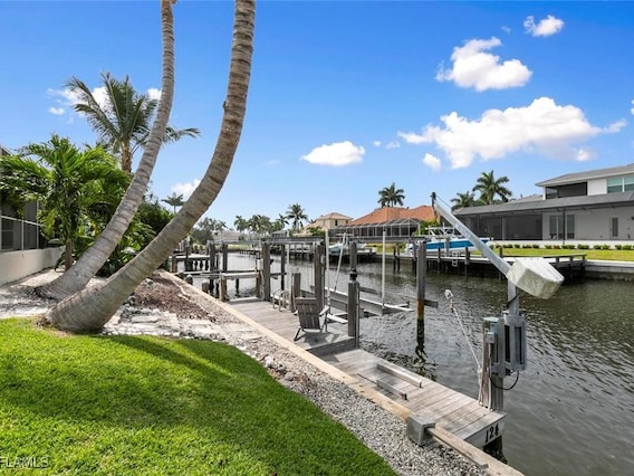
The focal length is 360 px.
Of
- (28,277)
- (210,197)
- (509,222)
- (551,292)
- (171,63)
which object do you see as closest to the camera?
(551,292)

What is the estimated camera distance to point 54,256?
1694 cm

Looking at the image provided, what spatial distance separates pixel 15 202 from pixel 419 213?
58.1 m

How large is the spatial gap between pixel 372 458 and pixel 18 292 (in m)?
9.81

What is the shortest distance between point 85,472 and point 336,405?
303 centimetres

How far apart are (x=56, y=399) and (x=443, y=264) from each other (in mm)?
29332

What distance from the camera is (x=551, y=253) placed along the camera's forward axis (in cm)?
2888

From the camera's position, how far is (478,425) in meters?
5.48

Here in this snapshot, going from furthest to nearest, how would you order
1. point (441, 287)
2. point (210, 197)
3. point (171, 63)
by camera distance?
1. point (441, 287)
2. point (171, 63)
3. point (210, 197)

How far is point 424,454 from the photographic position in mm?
4059

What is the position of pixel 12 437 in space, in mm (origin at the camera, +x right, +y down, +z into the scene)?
(-2550, 1676, 3119)

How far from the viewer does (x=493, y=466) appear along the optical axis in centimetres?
386

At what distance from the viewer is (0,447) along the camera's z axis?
2991 millimetres

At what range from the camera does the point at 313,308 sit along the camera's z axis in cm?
908

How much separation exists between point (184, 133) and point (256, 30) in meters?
21.0

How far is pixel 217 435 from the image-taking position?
3.60 metres

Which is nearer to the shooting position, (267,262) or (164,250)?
(164,250)

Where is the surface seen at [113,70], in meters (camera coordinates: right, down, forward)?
(-11.40, -9.36, 20.66)

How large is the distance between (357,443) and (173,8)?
11.0 m

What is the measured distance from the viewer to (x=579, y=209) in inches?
1274

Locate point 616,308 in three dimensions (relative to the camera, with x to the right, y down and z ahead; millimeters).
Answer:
(13297, 3152, 15504)

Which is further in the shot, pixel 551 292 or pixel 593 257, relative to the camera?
pixel 593 257

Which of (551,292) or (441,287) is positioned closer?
(551,292)
